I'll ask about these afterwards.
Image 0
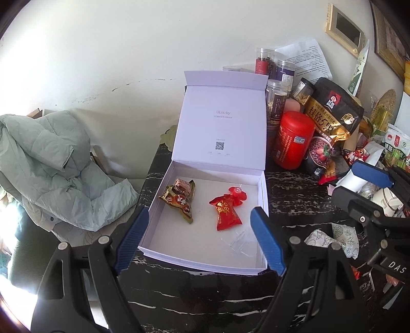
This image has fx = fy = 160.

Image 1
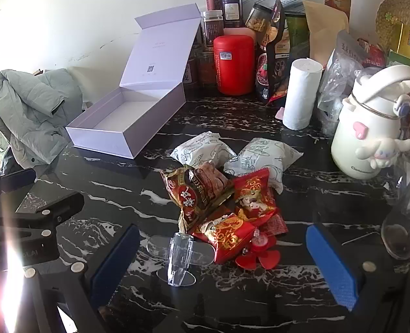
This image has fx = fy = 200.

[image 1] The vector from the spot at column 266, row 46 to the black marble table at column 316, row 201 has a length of three hundred twenty millimetres.
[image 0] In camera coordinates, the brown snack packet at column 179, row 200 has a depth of three hundred six millimetres.
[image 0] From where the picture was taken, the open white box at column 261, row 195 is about three hundred twenty-eight millimetres away.
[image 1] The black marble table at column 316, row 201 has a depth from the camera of two hundred forty millimetres.
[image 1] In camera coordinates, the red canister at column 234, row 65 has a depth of four hundred thirty-four millimetres.
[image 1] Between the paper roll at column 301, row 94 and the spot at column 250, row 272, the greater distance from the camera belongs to the paper roll at column 301, row 94.
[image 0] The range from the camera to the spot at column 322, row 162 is three hundred fifty-two millimetres.
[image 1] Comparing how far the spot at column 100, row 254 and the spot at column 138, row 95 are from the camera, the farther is the spot at column 138, row 95.
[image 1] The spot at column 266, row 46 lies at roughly three hundred forty-six millimetres from the camera.
